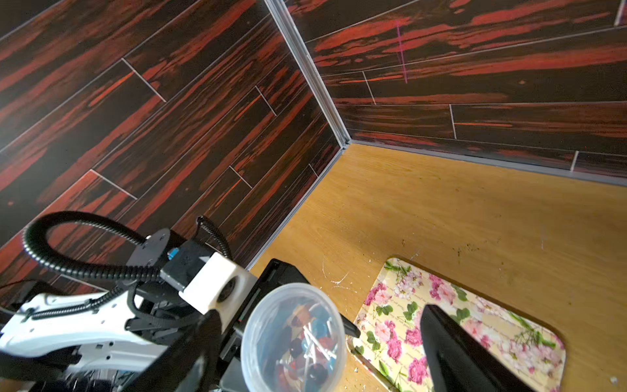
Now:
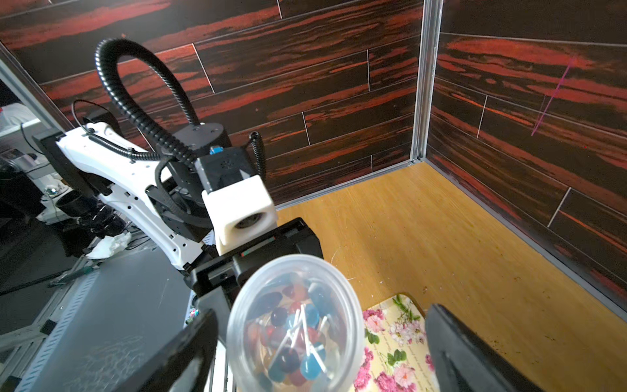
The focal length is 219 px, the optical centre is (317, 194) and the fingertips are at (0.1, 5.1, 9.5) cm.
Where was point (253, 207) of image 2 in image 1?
[225, 279]
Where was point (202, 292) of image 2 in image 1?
[221, 373]
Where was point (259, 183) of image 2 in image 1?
[220, 258]
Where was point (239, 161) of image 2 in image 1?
[195, 251]
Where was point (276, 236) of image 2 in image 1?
[260, 286]
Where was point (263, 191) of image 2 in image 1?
[226, 261]
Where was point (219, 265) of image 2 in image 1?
[225, 341]
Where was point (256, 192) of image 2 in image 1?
[221, 266]
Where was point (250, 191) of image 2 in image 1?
[215, 268]
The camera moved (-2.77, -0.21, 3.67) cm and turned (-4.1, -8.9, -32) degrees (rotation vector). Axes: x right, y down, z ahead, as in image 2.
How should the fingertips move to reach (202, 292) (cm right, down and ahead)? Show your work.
In image 1: (221, 373)
Lens distortion: small, but non-square pixels can throw off triangulation
Depth by eye: about 17.0 cm
Right of the camera: about -8.9 cm
Down from the camera: about 7.1 cm
From the fingertips = (right, down, depth) - fingertips = (-8.9, 7.1, 17.0) - (0.1, 5.1, 9.5) = (-9.0, 2.0, 7.5) cm
If I closed now, would that point be between the fingertips? no
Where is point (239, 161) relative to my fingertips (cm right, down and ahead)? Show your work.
In image 1: (195, 251)
Lens distortion: small, but non-square pixels can throw off triangulation
Depth by eye: about 13.6 cm
Right of the camera: about -4.9 cm
Down from the camera: about -1.9 cm
From the fingertips = (right, down, depth) - fingertips = (-4.9, -1.9, 13.6) - (0.1, 5.1, 9.5) = (-5.0, -7.0, 4.1) cm
If I closed now, would that point be between the fingertips? no
